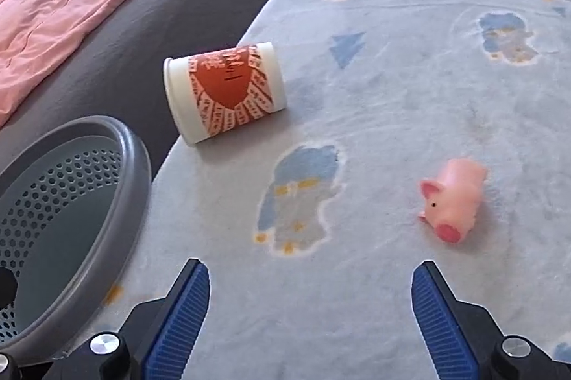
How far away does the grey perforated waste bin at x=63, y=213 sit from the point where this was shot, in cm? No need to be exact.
42cm from the camera.
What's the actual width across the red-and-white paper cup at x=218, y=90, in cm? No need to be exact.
I'd say 6cm.
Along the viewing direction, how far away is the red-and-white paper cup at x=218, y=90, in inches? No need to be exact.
I'd say 11in.
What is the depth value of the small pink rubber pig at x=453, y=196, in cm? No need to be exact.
The depth is 19cm.
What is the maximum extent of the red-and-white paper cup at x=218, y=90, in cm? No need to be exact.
around 8cm
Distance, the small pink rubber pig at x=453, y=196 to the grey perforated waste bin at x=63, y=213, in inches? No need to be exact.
About 17in, straight-line.
